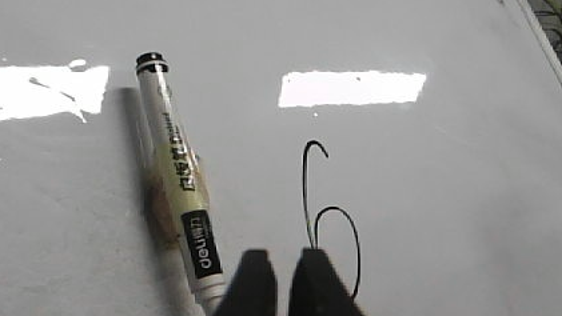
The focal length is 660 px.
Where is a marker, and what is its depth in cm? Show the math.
Position in the image: (174, 162)
Edges: (162, 188), (201, 177)
Size in pixels = √((201 − 162)² + (188 − 177)²) = 41 px
Physical size ≈ 1.7 cm
Distance = focal length × physical size ÷ size in pixels = 660 × 1.7 ÷ 41 = 27.4 cm
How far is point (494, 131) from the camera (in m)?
0.528
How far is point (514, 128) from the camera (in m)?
0.553
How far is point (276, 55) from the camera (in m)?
0.401
